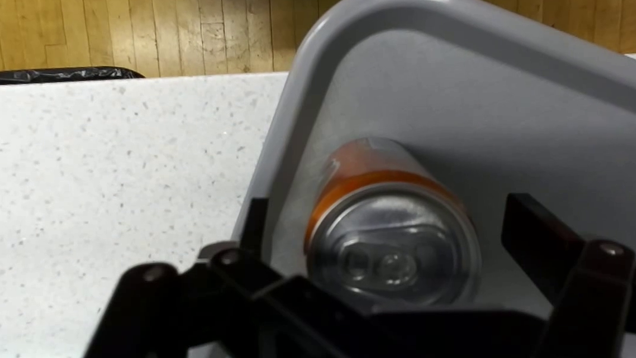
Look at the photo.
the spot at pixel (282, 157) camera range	22.2 cm
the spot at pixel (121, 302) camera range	9.5 cm
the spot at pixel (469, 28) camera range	20.7 cm
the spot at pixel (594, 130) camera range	22.7 cm
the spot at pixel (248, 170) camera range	24.1 cm
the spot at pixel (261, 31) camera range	106.2 cm
